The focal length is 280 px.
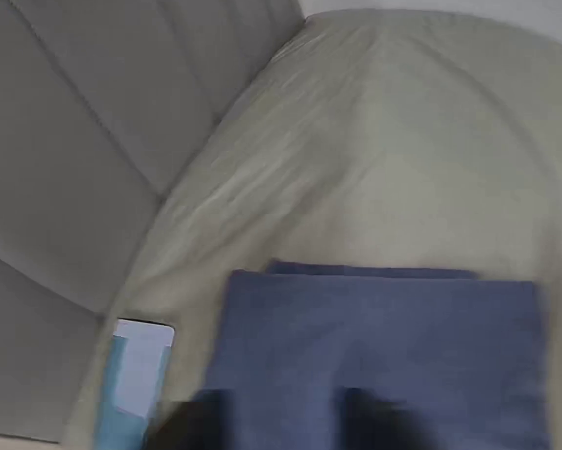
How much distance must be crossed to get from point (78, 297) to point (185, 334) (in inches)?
4.78

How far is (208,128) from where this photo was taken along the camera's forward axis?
1.304 feet

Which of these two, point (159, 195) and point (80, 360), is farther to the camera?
point (159, 195)

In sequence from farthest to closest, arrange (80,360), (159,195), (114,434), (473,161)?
(159,195)
(473,161)
(80,360)
(114,434)

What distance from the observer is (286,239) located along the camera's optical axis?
0.812 ft

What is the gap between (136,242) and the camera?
0.289m

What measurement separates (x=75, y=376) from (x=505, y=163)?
511 mm

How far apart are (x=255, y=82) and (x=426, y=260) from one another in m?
0.431

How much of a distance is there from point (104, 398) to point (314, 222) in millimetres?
254

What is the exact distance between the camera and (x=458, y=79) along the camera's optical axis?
35.6cm

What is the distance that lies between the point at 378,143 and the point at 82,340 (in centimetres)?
37.8

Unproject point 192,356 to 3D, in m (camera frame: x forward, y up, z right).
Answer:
(0.191, -0.099, -0.069)

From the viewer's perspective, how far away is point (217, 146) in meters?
0.370

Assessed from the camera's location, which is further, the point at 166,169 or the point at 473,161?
the point at 166,169

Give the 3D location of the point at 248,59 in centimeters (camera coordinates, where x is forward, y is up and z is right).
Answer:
(47.9, 31.8, -5.9)

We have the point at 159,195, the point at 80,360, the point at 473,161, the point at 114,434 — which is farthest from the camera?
the point at 159,195

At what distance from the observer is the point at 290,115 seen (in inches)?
14.61

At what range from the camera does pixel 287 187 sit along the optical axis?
0.942 ft

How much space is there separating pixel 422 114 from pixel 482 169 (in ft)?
0.359

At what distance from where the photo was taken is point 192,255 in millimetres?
263

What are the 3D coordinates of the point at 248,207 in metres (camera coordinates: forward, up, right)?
(0.284, 0.019, -0.033)

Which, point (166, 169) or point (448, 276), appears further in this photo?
point (166, 169)

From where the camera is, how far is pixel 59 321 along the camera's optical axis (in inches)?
7.67
